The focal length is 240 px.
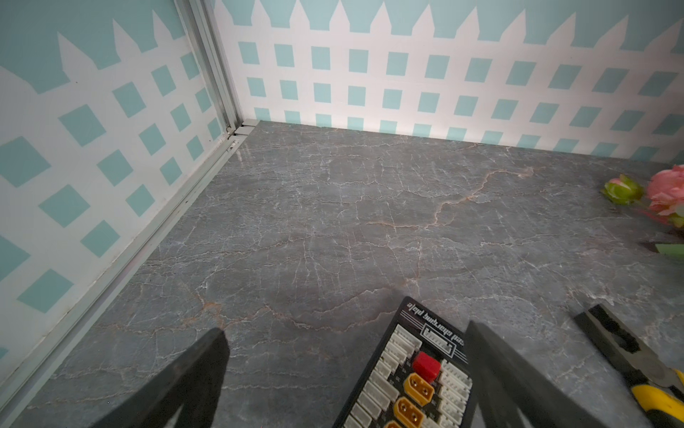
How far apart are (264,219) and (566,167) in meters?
0.431

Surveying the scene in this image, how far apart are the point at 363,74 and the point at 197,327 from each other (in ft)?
1.256

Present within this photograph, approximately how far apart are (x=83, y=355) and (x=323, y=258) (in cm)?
19.7

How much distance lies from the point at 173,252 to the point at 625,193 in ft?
1.706

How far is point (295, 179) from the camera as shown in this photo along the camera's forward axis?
325mm

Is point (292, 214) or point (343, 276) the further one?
point (292, 214)

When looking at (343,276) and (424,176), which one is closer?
(343,276)

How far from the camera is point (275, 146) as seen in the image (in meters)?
0.377

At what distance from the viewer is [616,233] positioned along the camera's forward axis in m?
0.270

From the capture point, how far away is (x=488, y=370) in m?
0.081

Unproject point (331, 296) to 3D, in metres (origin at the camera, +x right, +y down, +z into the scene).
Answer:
(-0.013, 0.075, 0.216)

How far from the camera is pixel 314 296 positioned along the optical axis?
215mm

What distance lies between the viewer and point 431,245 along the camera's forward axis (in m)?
0.254

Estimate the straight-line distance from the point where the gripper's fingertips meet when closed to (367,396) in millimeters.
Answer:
87

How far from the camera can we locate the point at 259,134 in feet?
1.309

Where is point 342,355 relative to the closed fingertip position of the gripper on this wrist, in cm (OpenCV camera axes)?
(-0.2, 5.6, 9.0)

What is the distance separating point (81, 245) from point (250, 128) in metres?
0.274

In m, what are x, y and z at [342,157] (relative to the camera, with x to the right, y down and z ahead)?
(-0.004, -0.071, 0.359)

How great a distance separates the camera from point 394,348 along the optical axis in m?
0.173

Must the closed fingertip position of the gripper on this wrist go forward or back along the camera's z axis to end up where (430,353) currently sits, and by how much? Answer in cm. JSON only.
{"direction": "forward", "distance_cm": 7.5}

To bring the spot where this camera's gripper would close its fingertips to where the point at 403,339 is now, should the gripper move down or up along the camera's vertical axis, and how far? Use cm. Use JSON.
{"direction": "down", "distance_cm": 4.1}

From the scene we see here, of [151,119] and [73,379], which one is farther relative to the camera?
[151,119]

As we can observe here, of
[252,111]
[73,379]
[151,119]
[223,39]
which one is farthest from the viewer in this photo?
[252,111]

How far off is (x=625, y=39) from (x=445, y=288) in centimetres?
39.9

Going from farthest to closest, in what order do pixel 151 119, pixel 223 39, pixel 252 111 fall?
pixel 252 111 > pixel 223 39 > pixel 151 119

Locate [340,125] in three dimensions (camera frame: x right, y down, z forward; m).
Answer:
(-0.009, -0.144, 0.449)

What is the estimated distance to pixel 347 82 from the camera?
40.0 centimetres
